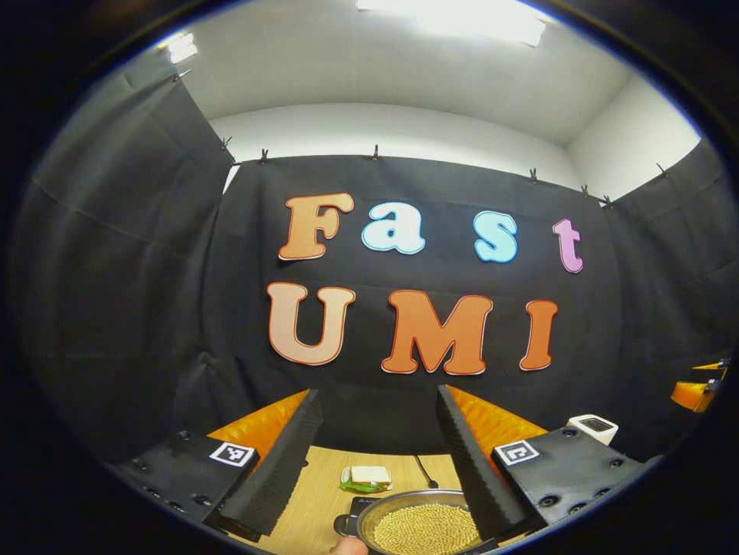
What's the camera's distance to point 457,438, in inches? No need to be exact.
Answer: Point 457,438 sits about 3 inches away.
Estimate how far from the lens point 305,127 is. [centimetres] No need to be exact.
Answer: That's 208 centimetres.
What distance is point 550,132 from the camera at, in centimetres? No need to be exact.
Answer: The camera is 168 centimetres from point 550,132.
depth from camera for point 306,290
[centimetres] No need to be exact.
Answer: It's roughly 81 centimetres from the lens.
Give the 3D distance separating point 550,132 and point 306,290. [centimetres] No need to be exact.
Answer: Close to 303 centimetres.
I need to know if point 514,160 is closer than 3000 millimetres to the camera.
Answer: yes
